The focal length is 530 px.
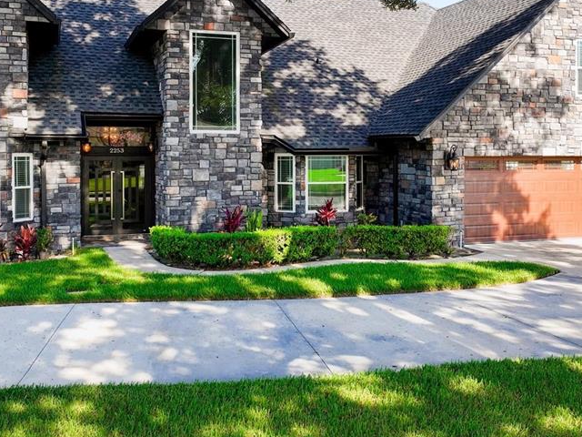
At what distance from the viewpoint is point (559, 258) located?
496 inches

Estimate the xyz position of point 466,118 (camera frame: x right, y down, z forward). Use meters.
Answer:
(4.52, -2.59, 13.67)

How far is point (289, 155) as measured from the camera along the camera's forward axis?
15.1 metres

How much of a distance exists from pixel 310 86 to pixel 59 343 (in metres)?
11.8

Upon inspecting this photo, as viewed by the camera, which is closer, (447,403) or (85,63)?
(447,403)

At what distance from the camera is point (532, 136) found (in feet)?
47.2

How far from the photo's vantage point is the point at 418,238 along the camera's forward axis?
12.4 metres

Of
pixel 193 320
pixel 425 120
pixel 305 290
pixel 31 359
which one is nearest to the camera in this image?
pixel 31 359

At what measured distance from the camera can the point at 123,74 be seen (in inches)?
569

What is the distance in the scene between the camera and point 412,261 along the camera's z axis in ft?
38.8

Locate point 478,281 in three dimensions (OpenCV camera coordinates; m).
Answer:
(3.38, 1.11, 9.82)

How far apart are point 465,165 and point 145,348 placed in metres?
10.3

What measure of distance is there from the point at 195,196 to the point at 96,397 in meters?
8.54

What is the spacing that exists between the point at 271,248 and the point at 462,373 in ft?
19.6

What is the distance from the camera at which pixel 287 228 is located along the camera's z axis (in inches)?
461

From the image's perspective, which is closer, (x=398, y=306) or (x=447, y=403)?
(x=447, y=403)

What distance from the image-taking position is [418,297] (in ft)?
29.4

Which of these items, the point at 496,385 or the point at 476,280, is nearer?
the point at 496,385

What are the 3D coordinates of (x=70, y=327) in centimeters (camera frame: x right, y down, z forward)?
(-293, 142, 722)

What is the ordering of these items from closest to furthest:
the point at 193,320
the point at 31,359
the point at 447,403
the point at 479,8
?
the point at 447,403 → the point at 31,359 → the point at 193,320 → the point at 479,8

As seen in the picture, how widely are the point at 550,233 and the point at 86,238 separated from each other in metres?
12.9

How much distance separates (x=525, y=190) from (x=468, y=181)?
6.21 feet

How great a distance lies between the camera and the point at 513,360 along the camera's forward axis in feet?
20.6
